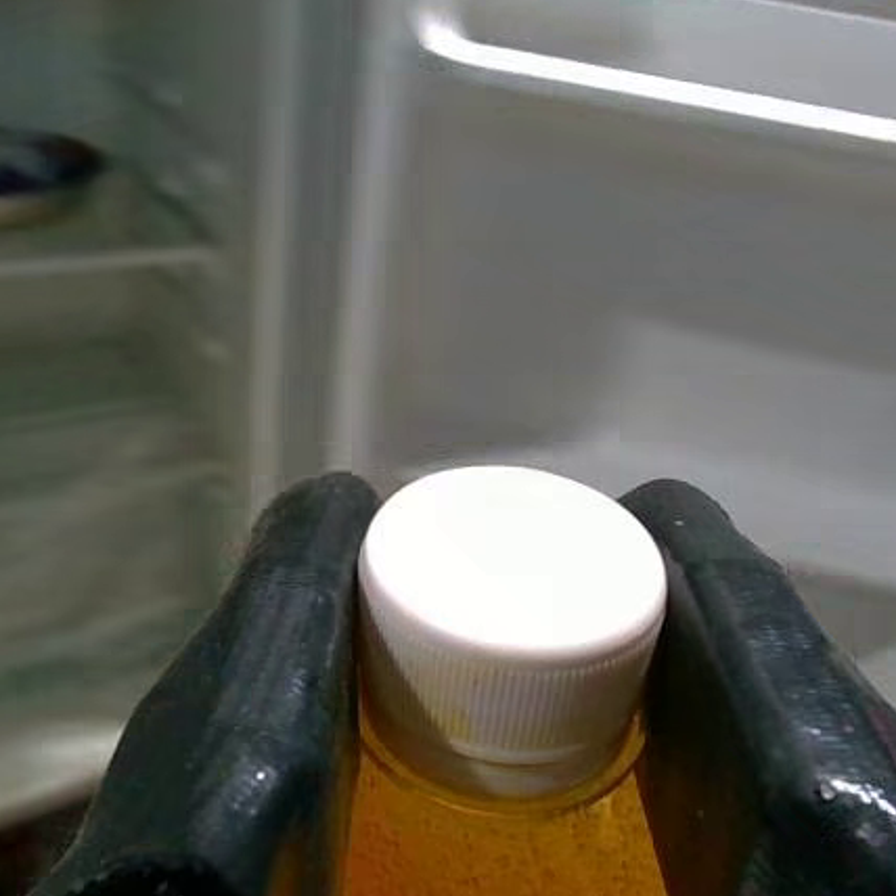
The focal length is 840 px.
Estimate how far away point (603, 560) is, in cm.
7.8
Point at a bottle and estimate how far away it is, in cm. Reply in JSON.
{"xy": [499, 861], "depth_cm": 8.0}
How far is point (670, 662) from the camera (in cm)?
7.6
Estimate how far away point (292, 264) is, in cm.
47.0
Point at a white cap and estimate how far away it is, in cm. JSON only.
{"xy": [513, 589], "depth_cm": 7.3}
